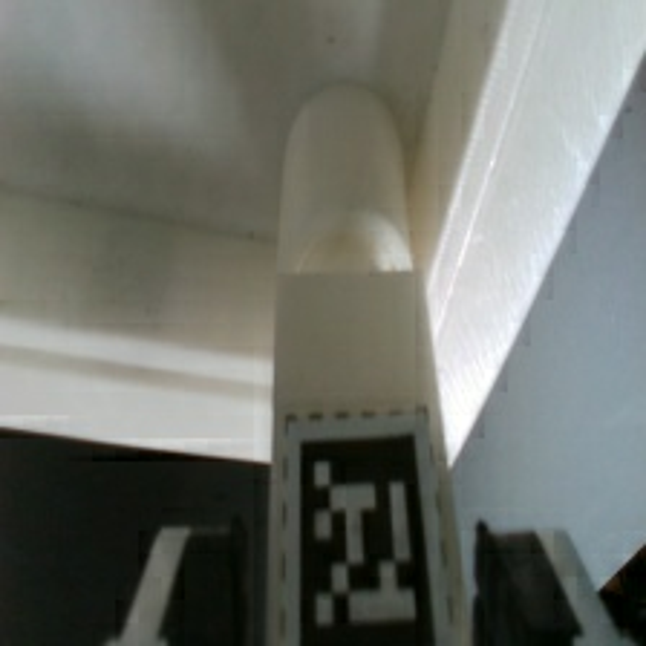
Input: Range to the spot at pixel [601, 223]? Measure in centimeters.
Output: 14.4 cm
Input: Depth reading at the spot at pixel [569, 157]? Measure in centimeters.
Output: 9.5 cm
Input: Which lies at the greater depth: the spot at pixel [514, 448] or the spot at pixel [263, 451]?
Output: the spot at pixel [514, 448]
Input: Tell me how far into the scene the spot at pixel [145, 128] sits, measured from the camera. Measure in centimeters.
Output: 12.4 cm
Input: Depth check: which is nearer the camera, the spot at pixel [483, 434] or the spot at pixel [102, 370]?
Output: the spot at pixel [102, 370]
